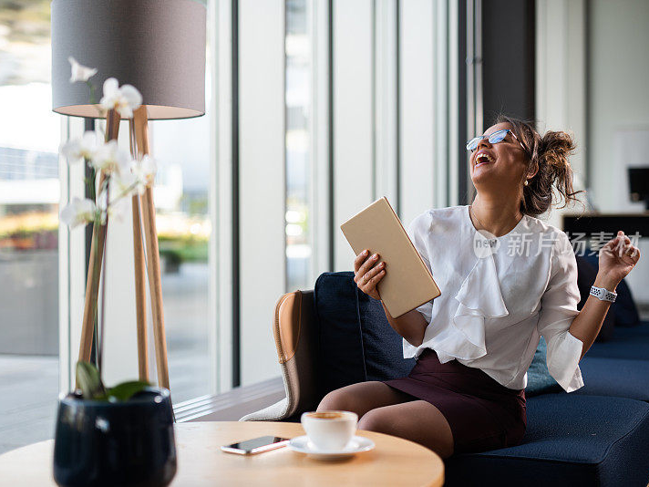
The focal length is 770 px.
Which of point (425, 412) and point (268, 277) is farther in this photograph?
point (268, 277)

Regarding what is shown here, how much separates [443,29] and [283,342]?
135 inches

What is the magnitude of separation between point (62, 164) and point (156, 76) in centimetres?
77

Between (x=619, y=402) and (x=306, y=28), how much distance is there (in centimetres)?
215

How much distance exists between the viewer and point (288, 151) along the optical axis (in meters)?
3.45

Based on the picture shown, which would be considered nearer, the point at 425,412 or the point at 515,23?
the point at 425,412

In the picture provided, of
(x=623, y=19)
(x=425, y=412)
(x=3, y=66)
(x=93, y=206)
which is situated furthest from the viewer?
(x=623, y=19)

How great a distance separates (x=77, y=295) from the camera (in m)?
2.30

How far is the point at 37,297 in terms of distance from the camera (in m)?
2.26

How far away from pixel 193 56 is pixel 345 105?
2157mm

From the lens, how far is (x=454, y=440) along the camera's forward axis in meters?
1.79

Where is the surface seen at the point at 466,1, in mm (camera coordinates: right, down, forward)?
(892, -1524, 4876)

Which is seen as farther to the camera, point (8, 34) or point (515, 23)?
point (515, 23)

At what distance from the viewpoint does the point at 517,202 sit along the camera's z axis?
2.03 meters

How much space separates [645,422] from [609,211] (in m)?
6.92

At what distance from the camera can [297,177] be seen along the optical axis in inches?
139

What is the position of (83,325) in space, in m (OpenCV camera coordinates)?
(-0.50, 0.17, 1.59)

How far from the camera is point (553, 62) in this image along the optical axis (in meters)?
8.18

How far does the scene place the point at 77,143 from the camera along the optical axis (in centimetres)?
107

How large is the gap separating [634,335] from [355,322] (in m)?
2.26

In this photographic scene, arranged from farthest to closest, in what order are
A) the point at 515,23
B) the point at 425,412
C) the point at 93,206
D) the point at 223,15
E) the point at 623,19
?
the point at 623,19, the point at 515,23, the point at 223,15, the point at 425,412, the point at 93,206

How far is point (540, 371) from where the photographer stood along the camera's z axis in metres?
2.67

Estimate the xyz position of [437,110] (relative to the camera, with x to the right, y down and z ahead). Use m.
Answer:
(0.71, -0.84, 4.89)
